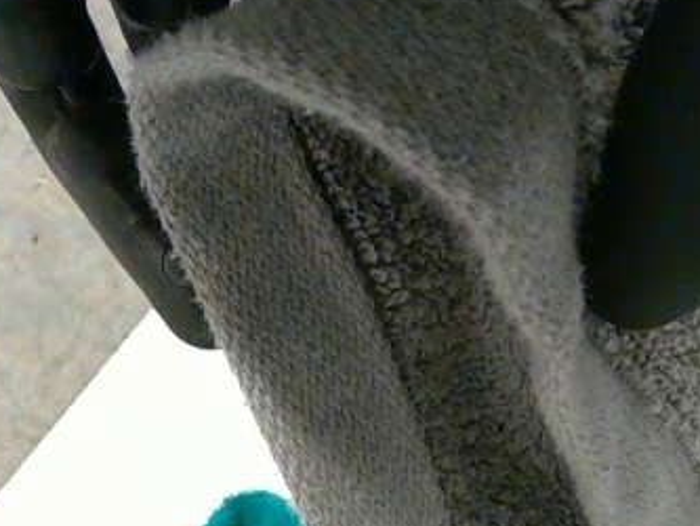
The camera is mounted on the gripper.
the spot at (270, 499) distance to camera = 0.34 metres
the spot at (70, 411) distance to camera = 0.65 metres
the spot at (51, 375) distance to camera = 0.66 metres
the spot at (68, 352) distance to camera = 0.66 metres
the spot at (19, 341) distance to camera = 0.64 metres
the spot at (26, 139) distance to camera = 0.62 metres
